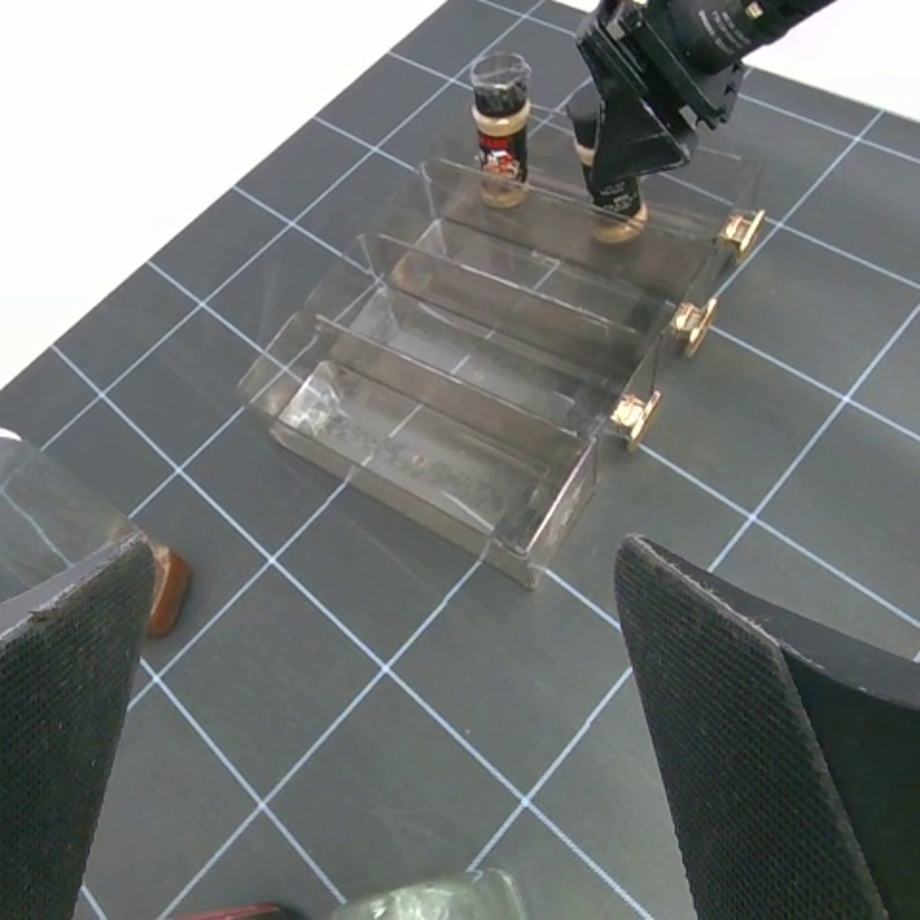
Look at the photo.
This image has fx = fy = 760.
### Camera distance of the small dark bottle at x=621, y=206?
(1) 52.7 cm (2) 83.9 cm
(1) 52.7 cm

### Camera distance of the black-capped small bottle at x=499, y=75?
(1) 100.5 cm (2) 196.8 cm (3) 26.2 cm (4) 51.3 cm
(4) 51.3 cm

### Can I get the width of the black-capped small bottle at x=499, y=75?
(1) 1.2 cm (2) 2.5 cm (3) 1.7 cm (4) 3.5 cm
(4) 3.5 cm

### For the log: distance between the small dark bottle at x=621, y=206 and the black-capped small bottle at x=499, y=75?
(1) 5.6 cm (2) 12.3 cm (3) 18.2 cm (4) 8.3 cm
(2) 12.3 cm

